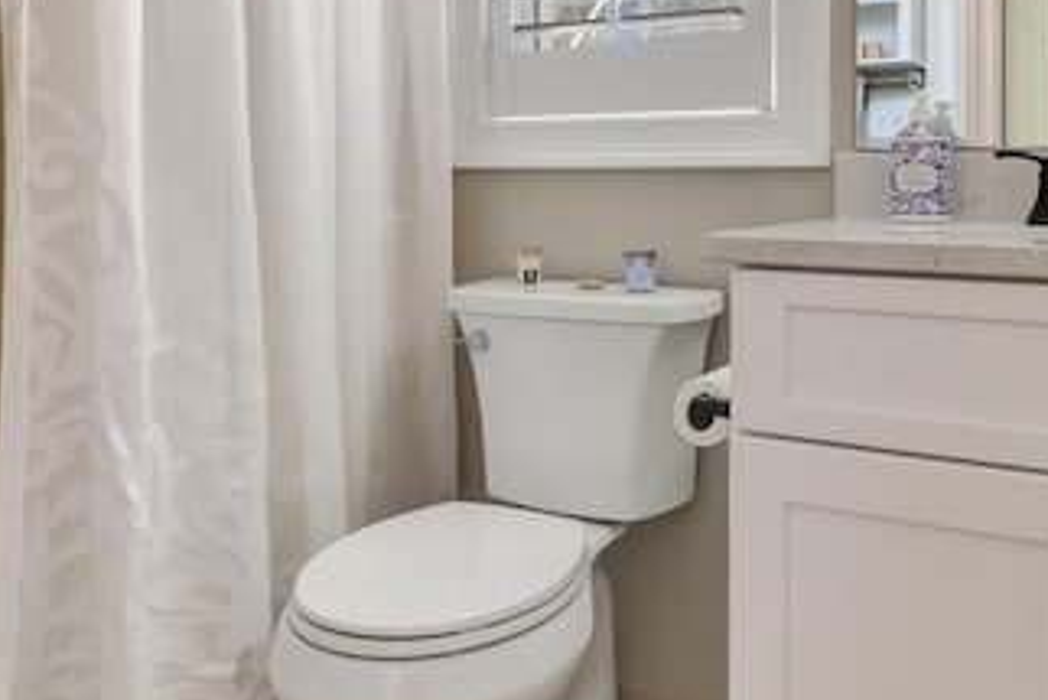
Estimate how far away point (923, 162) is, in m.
1.516
